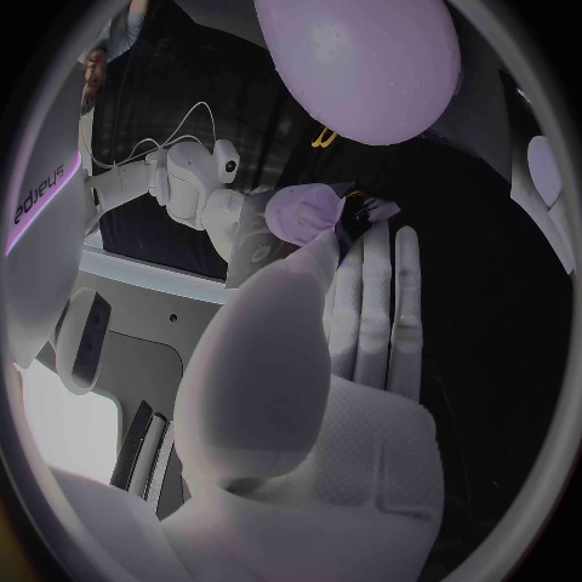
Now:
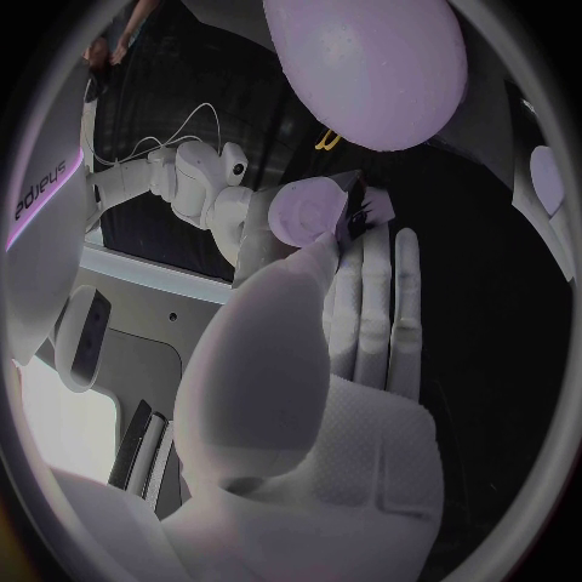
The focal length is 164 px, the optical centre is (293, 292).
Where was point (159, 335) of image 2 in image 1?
[159, 336]
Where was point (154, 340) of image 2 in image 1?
[155, 341]
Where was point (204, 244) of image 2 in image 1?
[202, 245]
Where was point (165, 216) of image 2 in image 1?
[164, 217]
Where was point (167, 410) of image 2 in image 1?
[168, 411]
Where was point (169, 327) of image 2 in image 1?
[169, 329]
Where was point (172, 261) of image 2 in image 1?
[172, 262]
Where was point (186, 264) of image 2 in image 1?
[185, 265]
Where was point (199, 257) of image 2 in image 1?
[198, 258]
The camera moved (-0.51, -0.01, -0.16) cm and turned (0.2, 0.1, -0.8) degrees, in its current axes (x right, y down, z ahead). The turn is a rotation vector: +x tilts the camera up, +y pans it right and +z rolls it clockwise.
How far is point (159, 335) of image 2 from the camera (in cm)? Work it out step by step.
Same point in image 1: (159, 336)
Lens distortion: too large to triangulate
Estimated depth ~ 110.3 cm
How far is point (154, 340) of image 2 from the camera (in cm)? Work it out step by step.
Same point in image 1: (155, 341)
Lens distortion: too large to triangulate
Estimated depth ~ 106.1 cm
